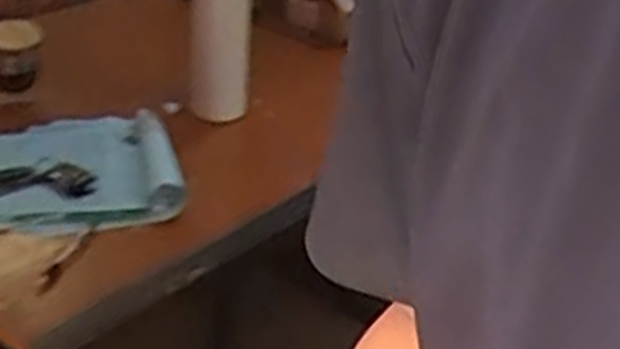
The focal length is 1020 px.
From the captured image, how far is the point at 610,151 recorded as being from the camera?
244 mm

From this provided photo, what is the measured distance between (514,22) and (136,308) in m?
0.80

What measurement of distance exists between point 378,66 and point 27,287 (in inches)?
29.46

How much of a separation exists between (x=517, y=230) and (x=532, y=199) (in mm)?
12

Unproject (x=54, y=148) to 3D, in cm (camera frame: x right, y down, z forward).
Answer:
(-30.5, -3.1, 121.5)

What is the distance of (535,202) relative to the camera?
0.27 m

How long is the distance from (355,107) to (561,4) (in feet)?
0.48

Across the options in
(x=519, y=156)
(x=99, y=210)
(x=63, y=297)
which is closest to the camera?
(x=519, y=156)

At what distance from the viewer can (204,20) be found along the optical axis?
1210 mm

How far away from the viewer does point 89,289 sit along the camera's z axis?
1.05 m

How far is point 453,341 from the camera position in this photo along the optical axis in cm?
33.1

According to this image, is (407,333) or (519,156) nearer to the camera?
(519,156)

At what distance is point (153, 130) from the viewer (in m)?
1.25

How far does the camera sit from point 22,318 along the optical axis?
997 millimetres

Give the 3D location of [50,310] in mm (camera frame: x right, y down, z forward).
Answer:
(-261, 137, 1018)

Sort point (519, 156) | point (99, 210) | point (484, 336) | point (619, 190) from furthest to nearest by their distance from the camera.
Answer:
point (99, 210)
point (484, 336)
point (519, 156)
point (619, 190)

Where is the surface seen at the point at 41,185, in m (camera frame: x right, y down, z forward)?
(-0.309, 0.013, 1.168)

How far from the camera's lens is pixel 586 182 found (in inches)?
9.96

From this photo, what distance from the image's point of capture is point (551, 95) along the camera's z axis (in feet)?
0.86

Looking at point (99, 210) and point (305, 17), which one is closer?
point (99, 210)

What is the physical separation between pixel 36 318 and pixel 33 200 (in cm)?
18.5

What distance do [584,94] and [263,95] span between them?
113.5 centimetres

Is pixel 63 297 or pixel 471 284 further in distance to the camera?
pixel 63 297
